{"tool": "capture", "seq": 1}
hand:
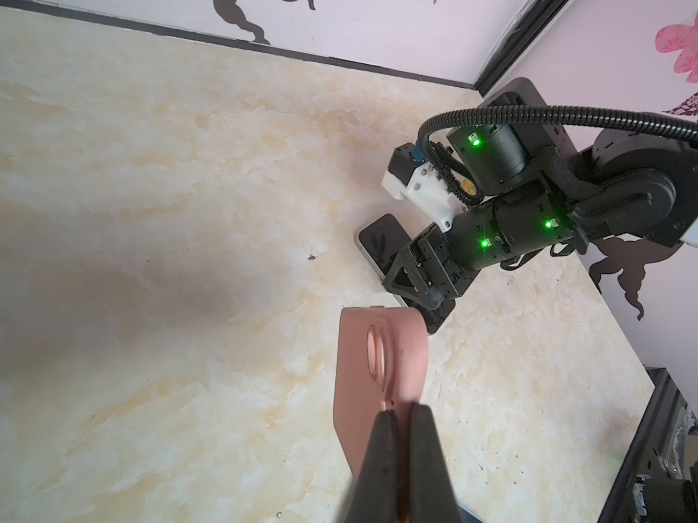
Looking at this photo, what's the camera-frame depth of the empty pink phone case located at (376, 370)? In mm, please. around 103 millimetres
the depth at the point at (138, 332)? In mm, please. around 273 millimetres
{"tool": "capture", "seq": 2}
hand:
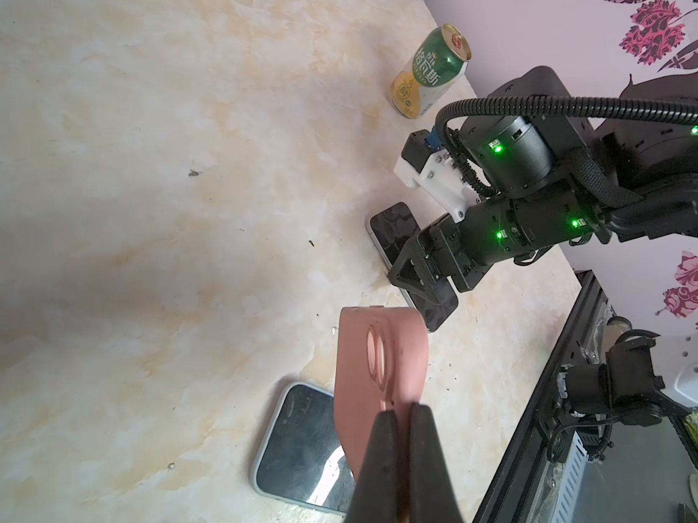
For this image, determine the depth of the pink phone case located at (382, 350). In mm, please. around 104 millimetres
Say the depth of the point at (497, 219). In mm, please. around 262 millimetres
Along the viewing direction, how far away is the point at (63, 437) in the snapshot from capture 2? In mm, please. around 219 millimetres
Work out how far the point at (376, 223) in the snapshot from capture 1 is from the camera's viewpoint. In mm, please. around 407 millimetres
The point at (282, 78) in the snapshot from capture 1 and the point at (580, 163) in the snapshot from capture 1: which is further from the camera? the point at (282, 78) in the snapshot from capture 1
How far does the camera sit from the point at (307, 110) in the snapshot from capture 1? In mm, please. around 452 millimetres
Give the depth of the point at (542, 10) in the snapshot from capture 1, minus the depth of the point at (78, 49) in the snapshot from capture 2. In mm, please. 353 millimetres
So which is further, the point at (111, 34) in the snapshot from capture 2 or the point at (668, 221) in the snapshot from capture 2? the point at (111, 34) in the snapshot from capture 2
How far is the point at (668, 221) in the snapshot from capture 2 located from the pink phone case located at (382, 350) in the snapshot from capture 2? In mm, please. around 208 millimetres
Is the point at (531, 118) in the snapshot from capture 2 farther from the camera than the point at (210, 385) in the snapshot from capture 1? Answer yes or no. no
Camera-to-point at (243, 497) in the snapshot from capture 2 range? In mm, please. around 249 millimetres
